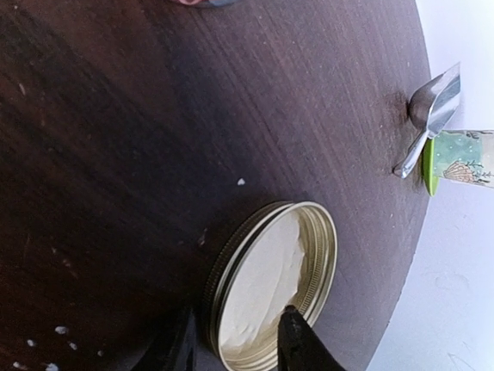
Along where the gripper points, the separation between its tips and the gold lid is 4.9 cm.
The off-center distance of the gold lid from the gripper centerline is 4.1 cm right.
The green saucer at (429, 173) is positioned to the gripper's right.
Getting the TCP in line with the metal scoop takes 21.4 cm right and 4.2 cm up.
